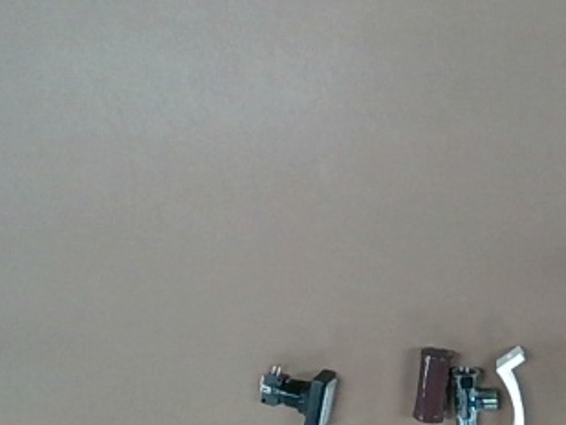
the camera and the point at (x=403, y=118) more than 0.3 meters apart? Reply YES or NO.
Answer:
YES
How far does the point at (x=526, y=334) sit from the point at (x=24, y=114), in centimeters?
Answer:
Approximately 47.7 centimeters.
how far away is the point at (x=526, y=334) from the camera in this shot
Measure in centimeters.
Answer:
59.1 centimeters, roughly.
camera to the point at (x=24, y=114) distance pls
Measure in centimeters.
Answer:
I'd say 66.7 centimeters.
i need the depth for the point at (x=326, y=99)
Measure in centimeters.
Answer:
It's 61.0 centimeters away.
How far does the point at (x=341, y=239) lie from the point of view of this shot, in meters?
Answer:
The depth is 0.619 meters.
